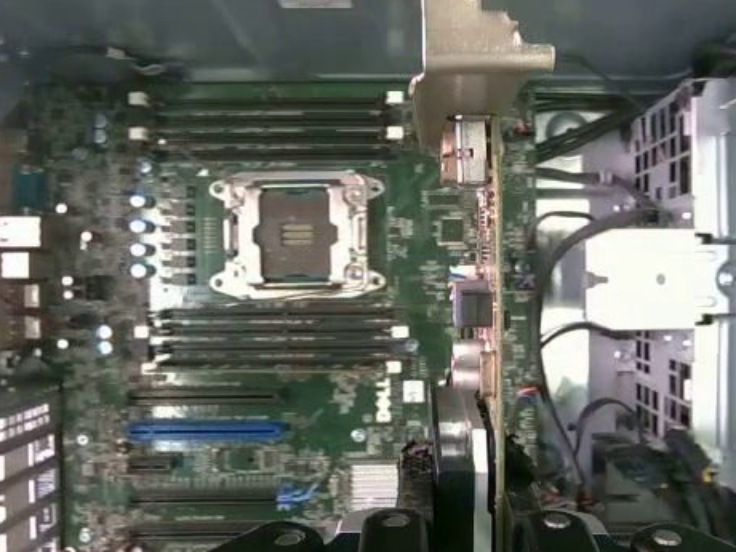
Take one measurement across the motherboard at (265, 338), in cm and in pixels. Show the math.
Real span ≈ 29.1 cm
Endpoints: (36, 350), (527, 325)
Span in the image = √((527 − 36)² + (350 − 325)²) = 492 px
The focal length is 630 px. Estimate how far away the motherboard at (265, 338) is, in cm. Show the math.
Distance from the camera = focal length × real span ÷ span in the image = 630 × 29.1 ÷ 492 = 37.3 cm
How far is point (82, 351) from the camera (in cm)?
37.4
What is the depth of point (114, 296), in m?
0.374
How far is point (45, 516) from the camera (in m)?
0.360
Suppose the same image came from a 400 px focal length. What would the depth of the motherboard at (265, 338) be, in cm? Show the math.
Distance from the camera = focal length × real span ÷ span in the image = 400 × 29.1 ÷ 492 = 23.7 cm
